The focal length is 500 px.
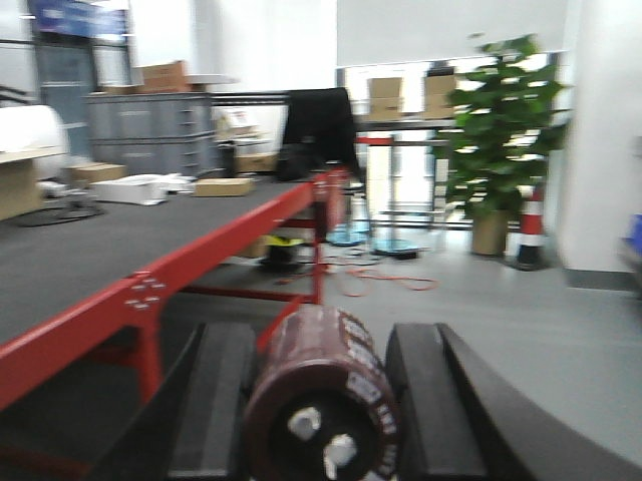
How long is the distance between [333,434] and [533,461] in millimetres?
31

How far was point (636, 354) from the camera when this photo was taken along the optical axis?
8.560 ft

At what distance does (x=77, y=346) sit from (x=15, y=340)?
0.102 metres

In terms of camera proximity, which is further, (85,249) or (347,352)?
(85,249)

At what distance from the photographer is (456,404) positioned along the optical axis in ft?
0.285

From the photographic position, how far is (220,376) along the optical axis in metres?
0.092

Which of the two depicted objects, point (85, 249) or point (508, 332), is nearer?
point (85, 249)

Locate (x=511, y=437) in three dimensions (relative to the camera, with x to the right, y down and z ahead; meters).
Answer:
(0.027, 0.031, 0.072)

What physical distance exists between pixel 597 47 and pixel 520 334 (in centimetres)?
207.8

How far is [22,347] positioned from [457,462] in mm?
923

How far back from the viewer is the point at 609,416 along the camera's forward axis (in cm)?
217.9

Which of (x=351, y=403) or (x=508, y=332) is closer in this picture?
(x=351, y=403)

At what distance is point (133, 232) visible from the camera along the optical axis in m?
1.236

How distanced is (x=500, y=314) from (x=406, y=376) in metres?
3.348

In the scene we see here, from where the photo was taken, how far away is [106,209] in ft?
5.010

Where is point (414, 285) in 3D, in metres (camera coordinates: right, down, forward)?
(0.709, 0.458, 3.723)

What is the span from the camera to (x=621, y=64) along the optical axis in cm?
336.9

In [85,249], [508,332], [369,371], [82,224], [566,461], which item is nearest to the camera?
[566,461]

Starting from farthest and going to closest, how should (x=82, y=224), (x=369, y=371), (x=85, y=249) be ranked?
(x=82, y=224), (x=85, y=249), (x=369, y=371)

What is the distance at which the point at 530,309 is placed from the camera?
320.7 centimetres

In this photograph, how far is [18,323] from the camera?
0.868m

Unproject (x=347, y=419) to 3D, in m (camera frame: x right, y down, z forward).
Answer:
(0.005, 0.033, 0.084)
